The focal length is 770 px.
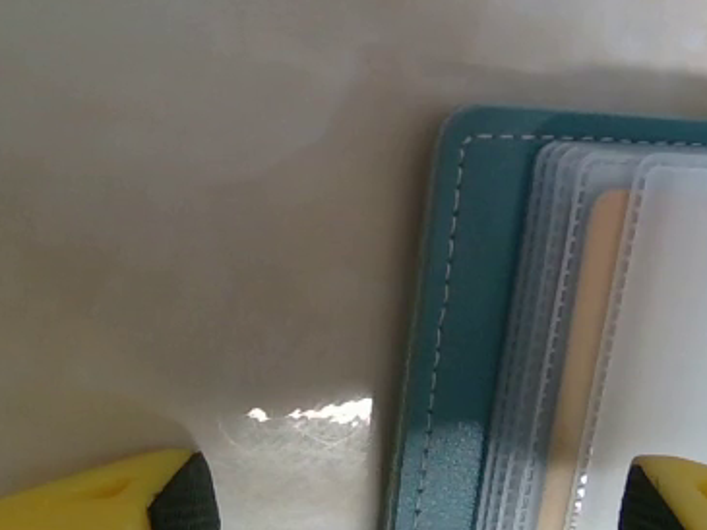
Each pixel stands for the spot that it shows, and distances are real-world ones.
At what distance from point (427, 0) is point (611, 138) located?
30 millimetres

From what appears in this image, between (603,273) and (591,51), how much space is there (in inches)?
1.14

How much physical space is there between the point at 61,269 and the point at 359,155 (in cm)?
3.5

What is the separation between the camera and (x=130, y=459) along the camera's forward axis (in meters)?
0.09

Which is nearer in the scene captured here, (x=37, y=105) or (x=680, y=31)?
(x=37, y=105)

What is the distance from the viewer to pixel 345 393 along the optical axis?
0.10 m

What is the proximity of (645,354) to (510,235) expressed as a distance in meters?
0.03

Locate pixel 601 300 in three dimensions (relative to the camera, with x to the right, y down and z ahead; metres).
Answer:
(0.032, 0.005, 0.098)

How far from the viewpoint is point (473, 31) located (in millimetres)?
89

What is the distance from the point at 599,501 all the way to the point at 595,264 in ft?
0.14

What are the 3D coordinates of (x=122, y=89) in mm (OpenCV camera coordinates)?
(-24, -18, 79)

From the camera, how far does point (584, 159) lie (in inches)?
3.52

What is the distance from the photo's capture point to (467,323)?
9.6 centimetres

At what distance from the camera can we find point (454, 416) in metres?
0.10

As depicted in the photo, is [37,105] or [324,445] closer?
[37,105]

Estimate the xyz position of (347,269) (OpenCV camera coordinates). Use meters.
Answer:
(-0.001, 0.001, 0.094)

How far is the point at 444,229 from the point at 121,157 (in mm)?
37

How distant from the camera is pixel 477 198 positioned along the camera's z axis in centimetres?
9.1

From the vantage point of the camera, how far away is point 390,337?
100mm

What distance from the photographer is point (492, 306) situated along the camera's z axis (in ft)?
0.31
